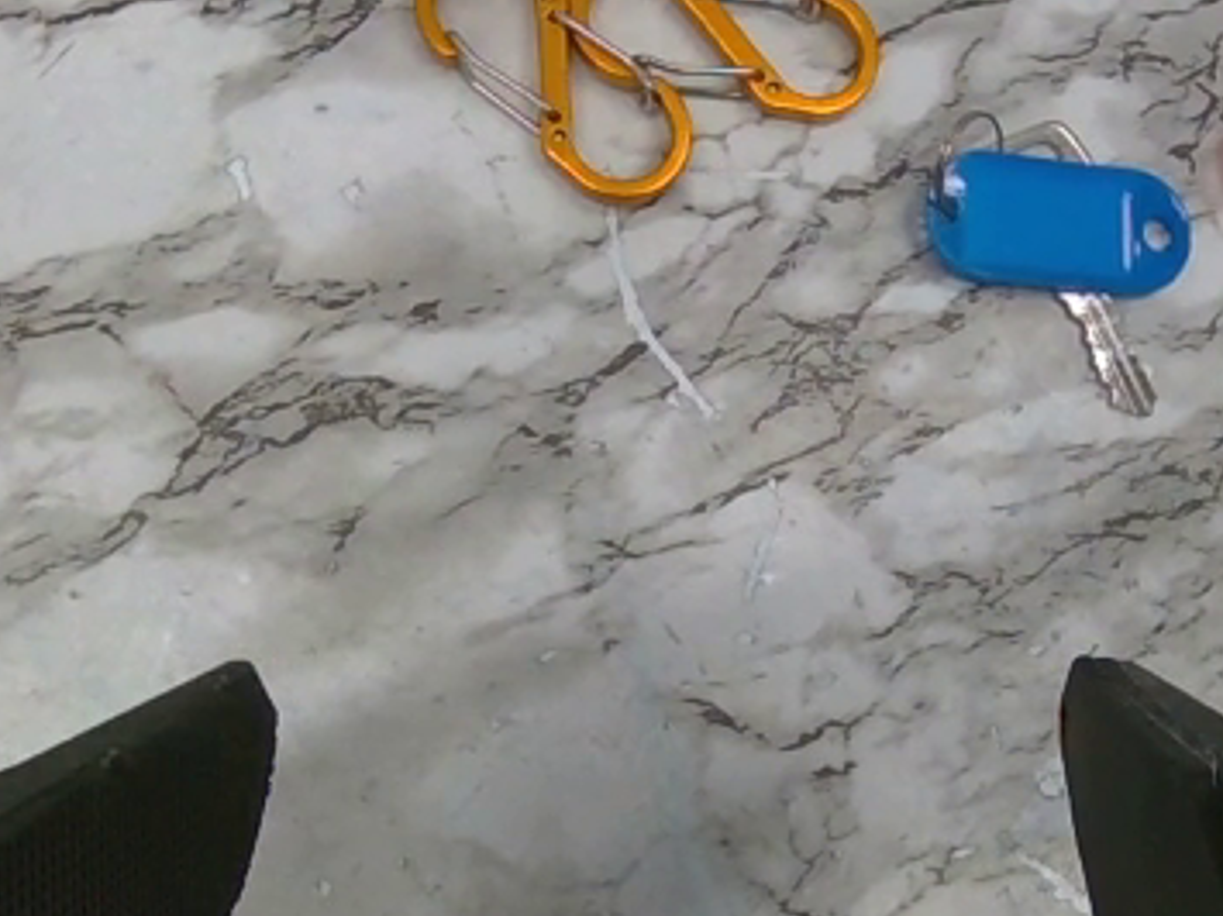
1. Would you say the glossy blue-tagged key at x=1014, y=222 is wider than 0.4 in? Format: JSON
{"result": true}
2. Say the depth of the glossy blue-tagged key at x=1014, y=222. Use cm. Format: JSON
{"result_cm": 22.3}
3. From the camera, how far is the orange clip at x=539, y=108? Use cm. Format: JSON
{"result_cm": 21.6}
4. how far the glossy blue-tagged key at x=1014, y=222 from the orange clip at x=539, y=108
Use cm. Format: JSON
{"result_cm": 8.0}
